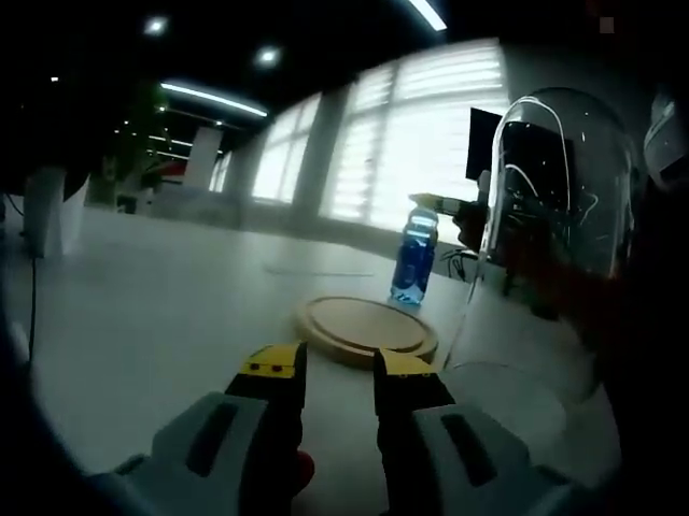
### Give the range difference of point (375, 184) relative to the long white table at pixel (160, 312). [cm] Answer in a sentence.
Subtracting the depth of the long white table at pixel (160, 312) from that of point (375, 184) gives 175.4 cm.

### How far is the dark monitor at pixel (484, 139) from where the picture was taken? [cm] Answer in a sentence.
Measured from the camera, the dark monitor at pixel (484, 139) is 81.4 cm away.

### Tell me how far it is between point (381, 128) and the long white table at pixel (160, 312). [cm] Answer in a sentence.
The distance separating point (381, 128) and the long white table at pixel (160, 312) is roughly 218.0 cm.

### If I'm looking through this camera, how far away is point (381, 128)? [cm] Tell me briefly.
The camera sees point (381, 128) at a depth of 191.3 cm.

### Give me the range from the camera to point (503, 112). [cm] Tell me briefly.
The depth of point (503, 112) is 106.7 cm.

